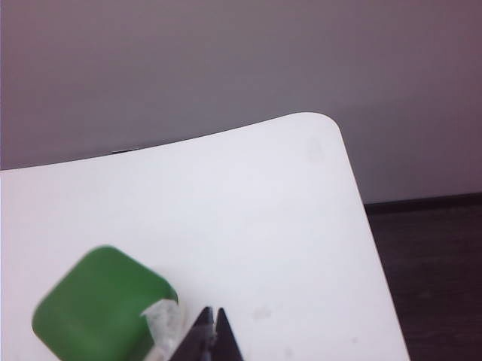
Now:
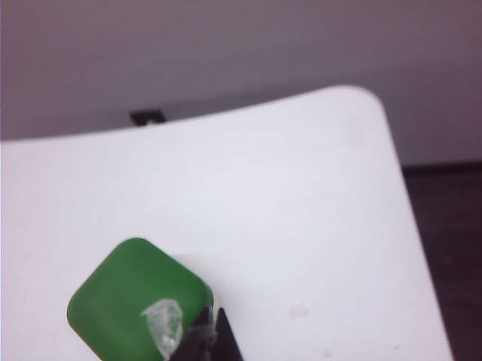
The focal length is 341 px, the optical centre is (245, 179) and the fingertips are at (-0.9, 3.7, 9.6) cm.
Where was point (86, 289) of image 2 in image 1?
[54, 296]
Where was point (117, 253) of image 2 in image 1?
[86, 260]
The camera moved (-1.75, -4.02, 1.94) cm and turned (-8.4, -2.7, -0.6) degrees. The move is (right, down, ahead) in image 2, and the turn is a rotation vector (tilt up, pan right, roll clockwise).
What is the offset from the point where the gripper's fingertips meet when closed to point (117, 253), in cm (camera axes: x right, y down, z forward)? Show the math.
Same point in image 1: (86, 260)
Lens distortion: small
Corrected for the turn = (86, 260) rotated by (8.4, 2.7, 0.6) degrees = (108, 206)
Parallax in y = 206 − 253 = -47 px
Pixels from centre = 206 − 179 = 27 px
Depth = (focal length × move down − pixels from centre × move ahead) / parallax = (341 × (-4.02) − 27 × 1.94) / (-47) = (-1370.82 − 52.38) / (-47) = -1423.2 / (-47) = 30.3 cm
Right of the camera = (x − centre x) × depth / focal length = (117 − 245) × 30.3 / 341 = -11.4 cm
Down from the camera = (y − centre y) × depth / focal length = (253 − 179) × 30.3 / 341 = 6.6 cm
From the fingertips = (right, down, depth) − fingertips = (-11.4, 6.6, 30.3) − (-0.9, 3.7, 9.6) = (-10.5, 2.9, 20.7) cm
Between the fingers? no
